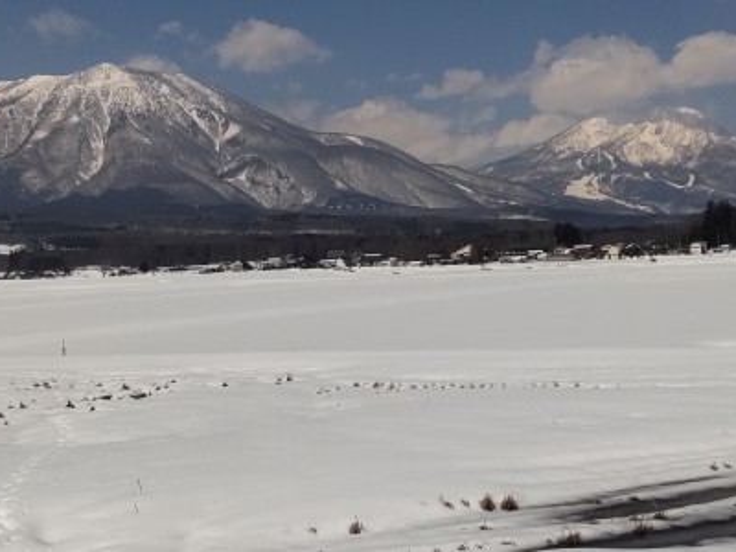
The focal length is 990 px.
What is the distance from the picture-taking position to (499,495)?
15650 mm

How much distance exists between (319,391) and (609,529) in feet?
60.9

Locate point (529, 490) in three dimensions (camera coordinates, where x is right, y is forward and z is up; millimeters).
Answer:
(2602, 16033, -3469)

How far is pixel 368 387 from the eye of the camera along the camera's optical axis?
31941mm

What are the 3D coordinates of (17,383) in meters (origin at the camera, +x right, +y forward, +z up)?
(-13.03, 36.56, -4.00)

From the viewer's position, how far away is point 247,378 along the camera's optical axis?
121 ft

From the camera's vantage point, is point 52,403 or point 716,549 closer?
point 716,549

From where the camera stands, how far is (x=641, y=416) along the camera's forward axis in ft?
74.9

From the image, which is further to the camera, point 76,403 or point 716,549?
point 76,403

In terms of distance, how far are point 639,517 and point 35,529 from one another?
28.4 ft

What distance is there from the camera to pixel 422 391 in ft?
98.1

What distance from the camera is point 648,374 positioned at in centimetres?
3346

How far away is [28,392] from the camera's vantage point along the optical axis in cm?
3296

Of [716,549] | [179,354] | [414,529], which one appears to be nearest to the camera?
[716,549]

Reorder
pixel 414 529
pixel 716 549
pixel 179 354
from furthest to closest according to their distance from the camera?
1. pixel 179 354
2. pixel 414 529
3. pixel 716 549

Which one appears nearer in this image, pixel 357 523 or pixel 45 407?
pixel 357 523

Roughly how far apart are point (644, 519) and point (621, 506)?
44.4 inches

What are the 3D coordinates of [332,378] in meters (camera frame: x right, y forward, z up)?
(-1.31, 36.02, -3.73)

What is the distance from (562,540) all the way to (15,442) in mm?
14193

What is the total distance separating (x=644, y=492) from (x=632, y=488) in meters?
0.35

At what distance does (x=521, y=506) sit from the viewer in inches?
589

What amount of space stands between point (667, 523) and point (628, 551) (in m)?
1.59

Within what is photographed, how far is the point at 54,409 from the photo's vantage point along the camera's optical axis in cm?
2821
